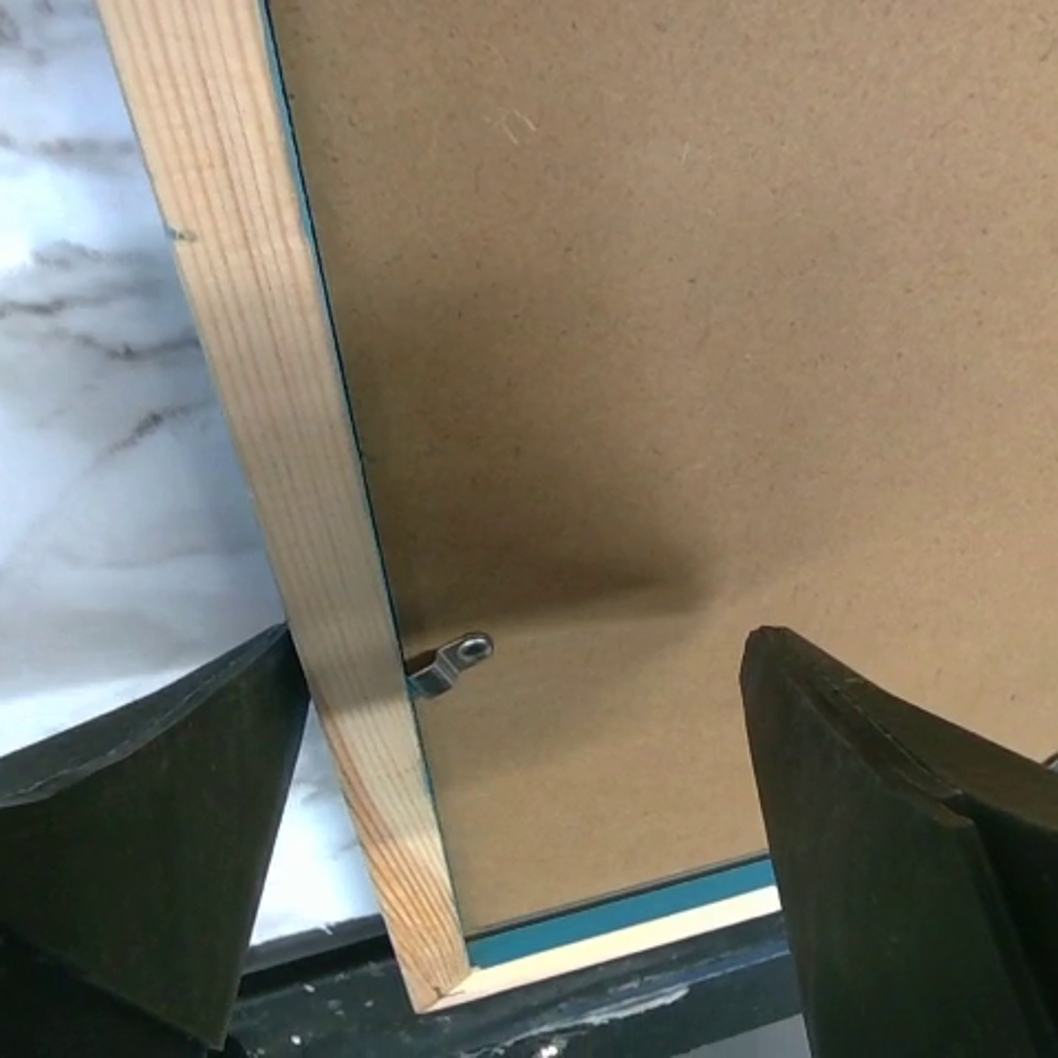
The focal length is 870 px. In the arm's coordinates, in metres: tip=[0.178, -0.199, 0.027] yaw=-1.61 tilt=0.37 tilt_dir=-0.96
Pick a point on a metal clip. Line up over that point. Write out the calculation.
Metal clip: pixel (435, 671)
Where the gripper would land: (518, 611)
Gap right in the picture: about -0.017 m
Gap up in the picture: about -0.010 m
Picture right, in the arm's axes = (cos(yaw), sin(yaw)) = (cos(-1.61), sin(-1.61)) = (-0.039, -0.999)
Picture up, in the arm's axes = (-sin(yaw), cos(yaw)) = (0.999, -0.039)
Move = gap right * picture right + gap up * picture up = -0.017 * (-0.039, -0.999) + (-0.010) * (0.999, -0.039) = (-0.009, 0.017) m
Goal = tip + move = (0.178, -0.199) + (-0.009, 0.017) = (0.169, -0.182) m
Distance to move = sqrt((-0.009)^2 + 0.017^2) = 0.019 m
Lined up before the move (within 0.02 m)? 0.019 < 0.02, so yes
